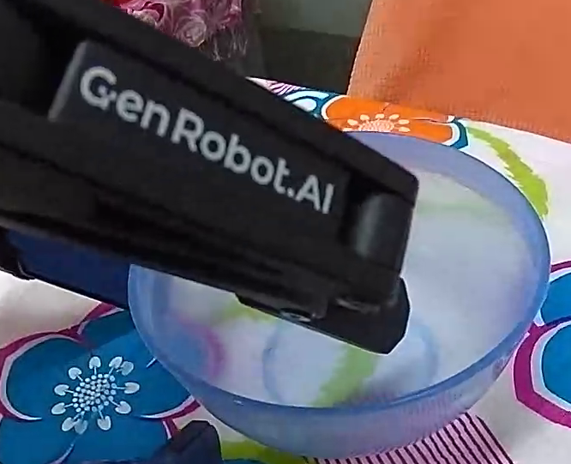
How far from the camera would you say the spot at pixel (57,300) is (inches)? 9.4 in
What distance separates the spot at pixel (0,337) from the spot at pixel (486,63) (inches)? 23.9 in
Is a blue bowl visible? yes
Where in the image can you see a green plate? I can't find the green plate in this picture.
